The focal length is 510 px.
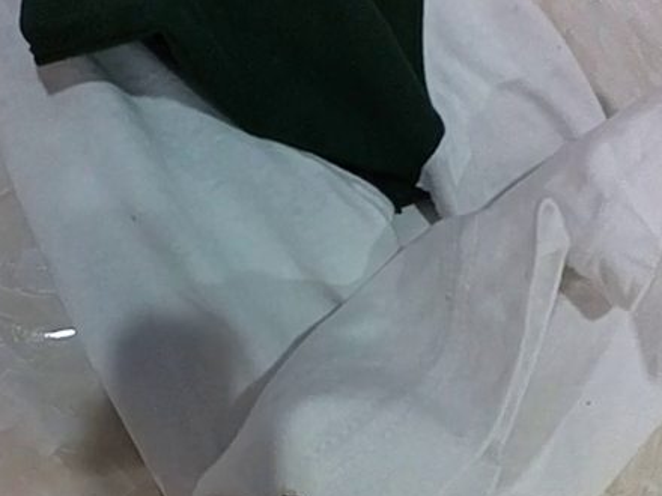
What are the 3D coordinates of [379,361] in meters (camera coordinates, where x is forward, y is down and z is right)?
(0.139, 0.031, 0.014)

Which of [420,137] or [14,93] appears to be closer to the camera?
[14,93]

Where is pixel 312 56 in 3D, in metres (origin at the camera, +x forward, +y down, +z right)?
(0.170, -0.067, -0.006)

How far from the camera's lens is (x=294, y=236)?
169mm

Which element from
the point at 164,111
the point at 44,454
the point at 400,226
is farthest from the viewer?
the point at 400,226

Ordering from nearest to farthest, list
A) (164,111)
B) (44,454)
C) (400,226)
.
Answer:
1. (44,454)
2. (164,111)
3. (400,226)

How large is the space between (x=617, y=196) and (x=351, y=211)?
0.312ft

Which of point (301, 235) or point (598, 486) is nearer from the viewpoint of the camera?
point (301, 235)

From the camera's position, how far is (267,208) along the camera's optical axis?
166 mm

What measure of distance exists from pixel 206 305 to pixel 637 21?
13.90 inches

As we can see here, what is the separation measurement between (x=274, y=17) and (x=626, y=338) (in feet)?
0.69

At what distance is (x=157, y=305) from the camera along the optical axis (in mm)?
151

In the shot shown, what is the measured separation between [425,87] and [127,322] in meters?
0.14

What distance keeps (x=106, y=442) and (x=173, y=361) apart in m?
0.03

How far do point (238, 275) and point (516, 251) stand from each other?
0.09 metres

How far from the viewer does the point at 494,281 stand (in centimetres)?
15.5

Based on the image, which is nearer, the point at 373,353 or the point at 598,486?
the point at 373,353

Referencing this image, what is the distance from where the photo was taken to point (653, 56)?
303 mm

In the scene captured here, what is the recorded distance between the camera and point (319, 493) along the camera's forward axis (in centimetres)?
10.3

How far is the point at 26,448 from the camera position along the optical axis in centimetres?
12.9

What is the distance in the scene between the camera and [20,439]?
12.9cm

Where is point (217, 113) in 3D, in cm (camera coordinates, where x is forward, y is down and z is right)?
(15.9, -4.4, -3.6)

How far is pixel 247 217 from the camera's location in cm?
16.5
